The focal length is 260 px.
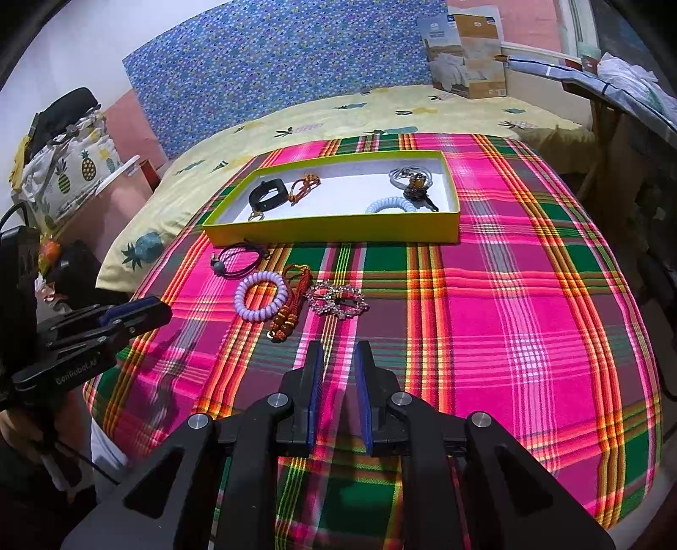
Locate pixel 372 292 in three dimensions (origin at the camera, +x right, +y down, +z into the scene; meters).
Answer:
(0.028, 0.007, 0.202)

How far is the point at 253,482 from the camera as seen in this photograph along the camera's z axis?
4.6 cm

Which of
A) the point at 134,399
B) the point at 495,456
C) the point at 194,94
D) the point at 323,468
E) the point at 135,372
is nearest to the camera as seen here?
the point at 495,456

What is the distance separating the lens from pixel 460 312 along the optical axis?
0.564ft

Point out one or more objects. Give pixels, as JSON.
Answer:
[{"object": "pineapple-print bag", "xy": [72, 178]}]

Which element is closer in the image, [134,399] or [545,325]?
[545,325]

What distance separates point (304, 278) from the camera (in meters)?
0.214

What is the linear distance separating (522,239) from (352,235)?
0.555 feet

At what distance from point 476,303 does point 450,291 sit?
0.022 metres

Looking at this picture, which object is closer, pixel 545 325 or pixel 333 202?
pixel 545 325

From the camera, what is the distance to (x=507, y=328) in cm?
15.3

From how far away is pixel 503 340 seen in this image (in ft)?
0.486

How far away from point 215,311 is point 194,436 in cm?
18.4

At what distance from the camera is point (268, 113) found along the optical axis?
4.024ft

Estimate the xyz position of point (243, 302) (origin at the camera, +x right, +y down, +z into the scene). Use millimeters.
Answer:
(-81, 16, 218)

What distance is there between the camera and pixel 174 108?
102.6 centimetres

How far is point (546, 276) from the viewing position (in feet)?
0.562

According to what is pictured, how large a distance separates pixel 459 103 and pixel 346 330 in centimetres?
125.9
